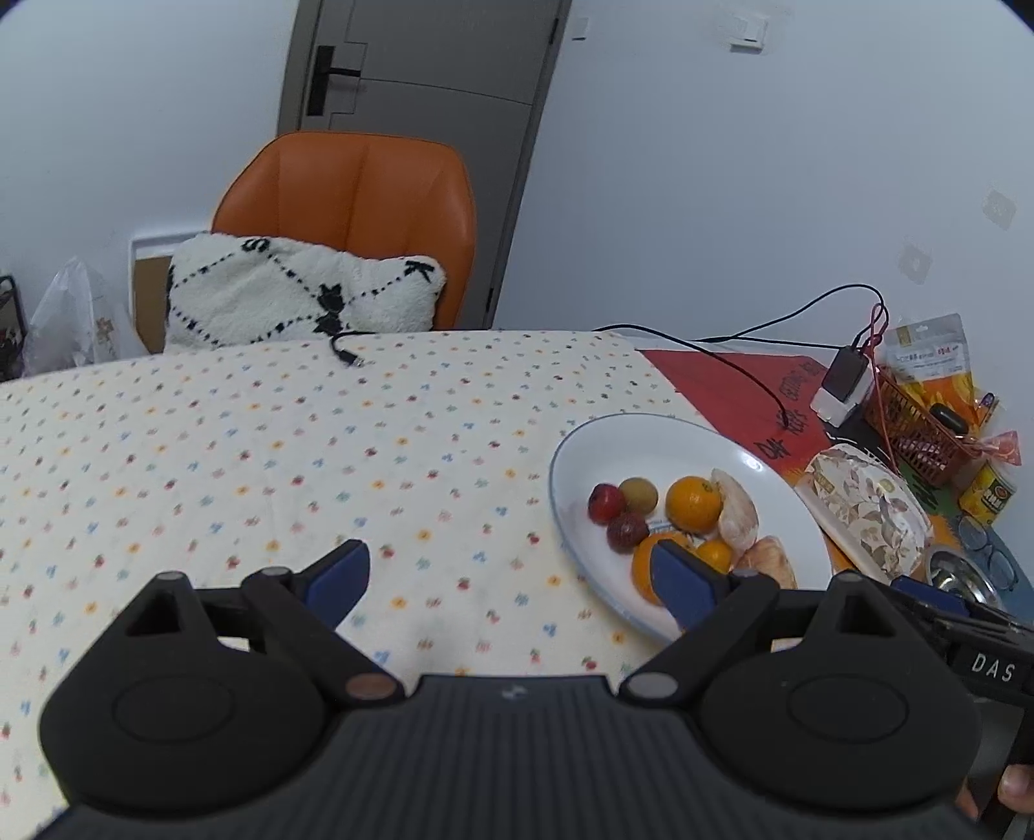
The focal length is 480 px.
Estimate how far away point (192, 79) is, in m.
0.89
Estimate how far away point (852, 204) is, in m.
0.64
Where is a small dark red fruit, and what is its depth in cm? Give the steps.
Pixel: (608, 503)
Opposite edges: (588, 514), (620, 491)
Size in pixels = sqrt((620 - 588)^2 + (514 - 491)^2) = 39 px
Physical size: about 2.5 cm
Depth = focal length * physical size / size in pixels = 480 * 2.5 / 39 = 30.8 cm
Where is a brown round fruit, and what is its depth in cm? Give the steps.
Pixel: (640, 494)
Opposite edges: (632, 477), (650, 513)
Size in pixels = sqrt((650 - 632)^2 + (513 - 477)^2) = 40 px
Physical size: about 2.7 cm
Depth = focal length * physical size / size in pixels = 480 * 2.7 / 40 = 32.4 cm
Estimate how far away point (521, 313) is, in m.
1.76
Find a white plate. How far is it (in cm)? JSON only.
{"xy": [615, 447], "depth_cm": 34.1}
